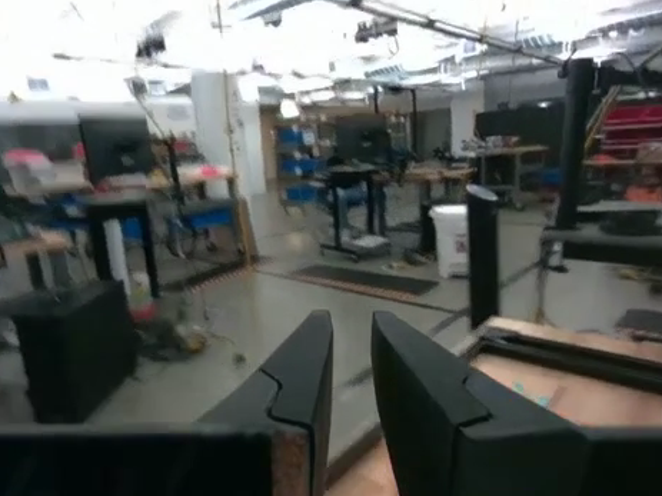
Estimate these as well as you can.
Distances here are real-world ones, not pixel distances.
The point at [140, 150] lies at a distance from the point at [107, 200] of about 0.43 metres.
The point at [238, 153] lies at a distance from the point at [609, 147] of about 4.39 metres.
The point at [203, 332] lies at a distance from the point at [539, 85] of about 4.87 metres.
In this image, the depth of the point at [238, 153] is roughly 5.61 metres.
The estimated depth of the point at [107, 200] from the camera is 3.12 metres.
